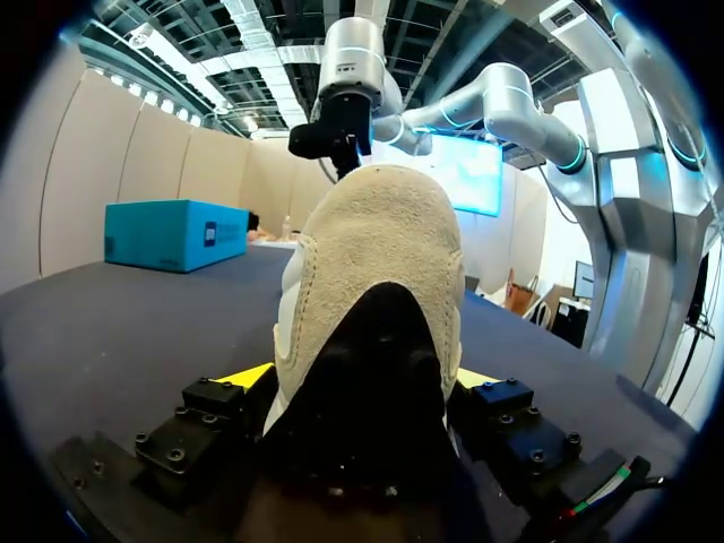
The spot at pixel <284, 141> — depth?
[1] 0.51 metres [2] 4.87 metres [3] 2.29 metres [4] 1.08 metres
3
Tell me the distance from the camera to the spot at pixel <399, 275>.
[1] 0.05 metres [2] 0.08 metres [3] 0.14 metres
2
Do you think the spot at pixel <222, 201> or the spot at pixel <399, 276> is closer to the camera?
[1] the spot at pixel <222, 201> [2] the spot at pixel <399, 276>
2
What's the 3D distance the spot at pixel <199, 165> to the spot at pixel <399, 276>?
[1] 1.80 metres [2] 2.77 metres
2
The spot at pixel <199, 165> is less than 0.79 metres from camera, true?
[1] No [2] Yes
1
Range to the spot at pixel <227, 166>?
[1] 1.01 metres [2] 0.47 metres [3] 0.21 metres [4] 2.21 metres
4
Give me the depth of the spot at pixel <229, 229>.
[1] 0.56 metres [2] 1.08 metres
1
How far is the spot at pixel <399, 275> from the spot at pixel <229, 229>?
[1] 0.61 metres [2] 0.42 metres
1
